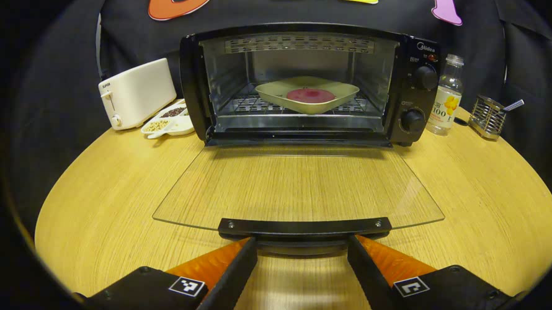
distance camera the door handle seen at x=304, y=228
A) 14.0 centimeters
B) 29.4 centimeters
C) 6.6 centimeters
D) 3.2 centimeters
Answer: A
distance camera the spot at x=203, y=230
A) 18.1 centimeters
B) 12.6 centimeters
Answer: A
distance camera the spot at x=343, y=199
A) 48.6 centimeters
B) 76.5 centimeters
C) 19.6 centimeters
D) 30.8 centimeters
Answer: C
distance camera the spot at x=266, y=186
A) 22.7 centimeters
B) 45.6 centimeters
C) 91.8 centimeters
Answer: A
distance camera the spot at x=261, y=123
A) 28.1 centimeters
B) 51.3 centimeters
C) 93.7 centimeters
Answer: A
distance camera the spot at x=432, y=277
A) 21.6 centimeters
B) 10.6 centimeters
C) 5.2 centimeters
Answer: C
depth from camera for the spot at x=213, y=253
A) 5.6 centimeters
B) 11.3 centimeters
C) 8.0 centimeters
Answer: B
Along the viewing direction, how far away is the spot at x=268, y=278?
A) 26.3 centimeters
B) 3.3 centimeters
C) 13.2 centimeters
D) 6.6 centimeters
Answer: C
